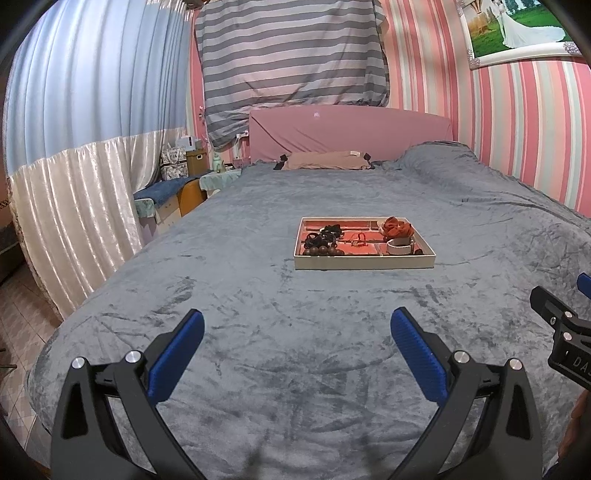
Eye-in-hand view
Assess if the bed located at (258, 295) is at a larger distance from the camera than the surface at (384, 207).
No
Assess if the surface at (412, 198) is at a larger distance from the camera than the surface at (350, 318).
Yes
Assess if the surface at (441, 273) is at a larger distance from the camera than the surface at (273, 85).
No
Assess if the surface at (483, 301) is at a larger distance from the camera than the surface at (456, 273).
No
